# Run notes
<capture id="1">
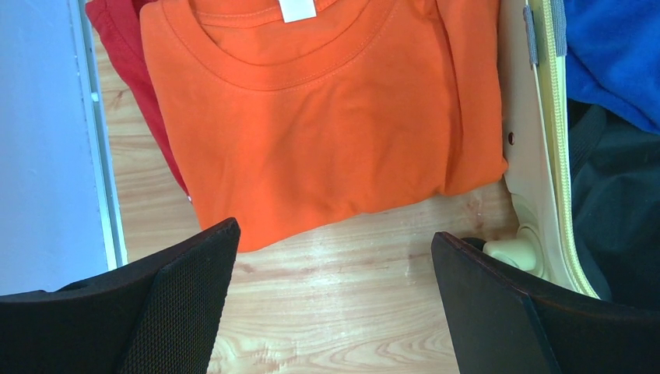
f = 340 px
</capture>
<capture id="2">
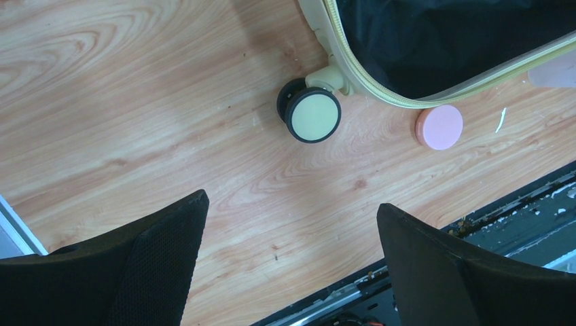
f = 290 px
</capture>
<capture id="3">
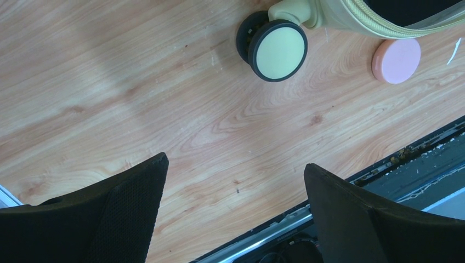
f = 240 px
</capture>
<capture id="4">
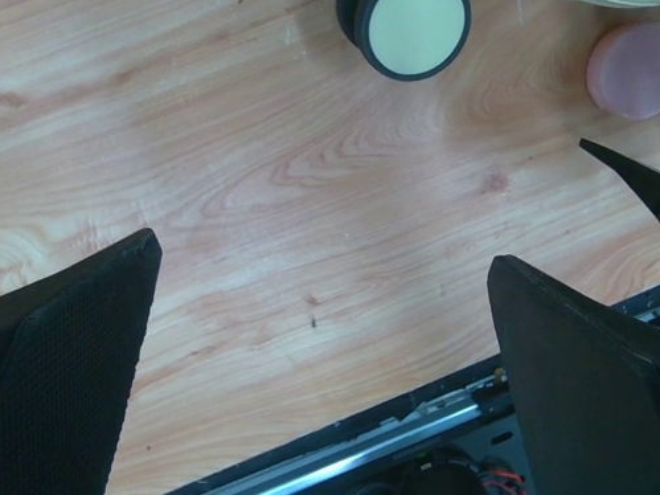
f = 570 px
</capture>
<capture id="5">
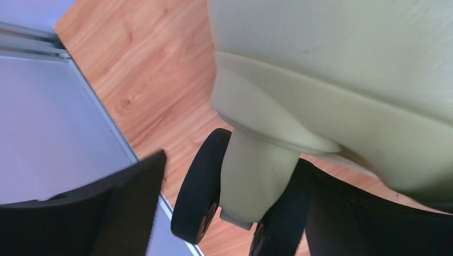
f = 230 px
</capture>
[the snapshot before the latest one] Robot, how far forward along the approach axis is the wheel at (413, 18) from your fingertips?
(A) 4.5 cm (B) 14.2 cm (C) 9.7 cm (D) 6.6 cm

(B)

